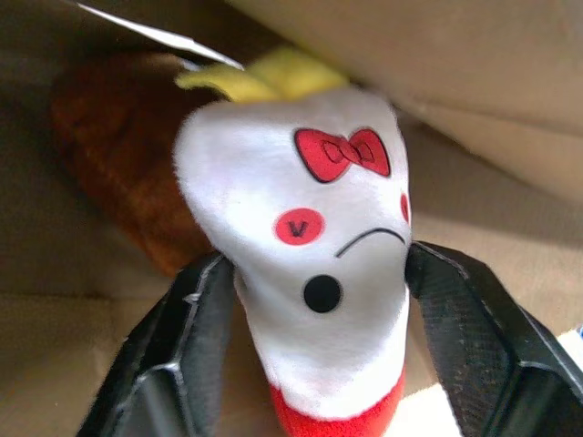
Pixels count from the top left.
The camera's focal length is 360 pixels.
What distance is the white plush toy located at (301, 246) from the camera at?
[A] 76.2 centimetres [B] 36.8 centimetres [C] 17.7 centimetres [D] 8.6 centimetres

[D] 8.6 centimetres

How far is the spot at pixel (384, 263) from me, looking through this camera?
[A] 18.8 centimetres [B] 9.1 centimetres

[B] 9.1 centimetres

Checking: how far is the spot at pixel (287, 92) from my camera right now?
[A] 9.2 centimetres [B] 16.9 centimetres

[A] 9.2 centimetres

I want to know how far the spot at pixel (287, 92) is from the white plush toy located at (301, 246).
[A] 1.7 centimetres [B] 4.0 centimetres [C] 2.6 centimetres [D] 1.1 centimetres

[B] 4.0 centimetres

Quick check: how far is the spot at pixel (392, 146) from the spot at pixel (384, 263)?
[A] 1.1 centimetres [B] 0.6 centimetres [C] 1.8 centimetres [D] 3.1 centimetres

[D] 3.1 centimetres

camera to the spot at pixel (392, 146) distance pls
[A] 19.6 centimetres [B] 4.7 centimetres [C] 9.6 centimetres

[C] 9.6 centimetres

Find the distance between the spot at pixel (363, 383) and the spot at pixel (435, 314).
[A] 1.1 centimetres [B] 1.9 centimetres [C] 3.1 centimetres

[C] 3.1 centimetres

